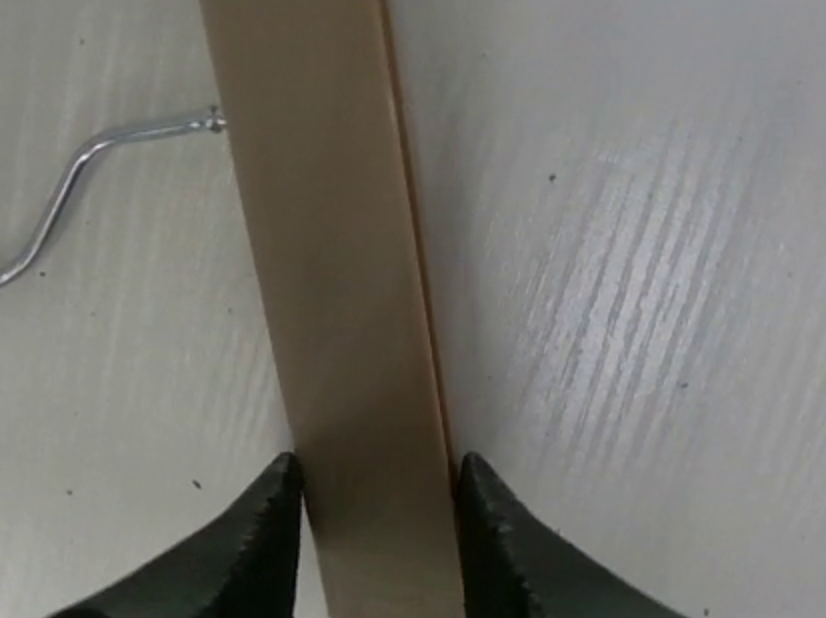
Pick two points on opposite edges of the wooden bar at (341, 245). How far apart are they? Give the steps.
True span: about 2.8 cm
Endpoints: (257, 261), (416, 231)
Span in pixels = sqrt((416 - 257)^2 + (261 - 231)^2) = 162 px
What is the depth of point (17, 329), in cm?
14.6
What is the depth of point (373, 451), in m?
0.141
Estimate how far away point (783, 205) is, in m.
0.134
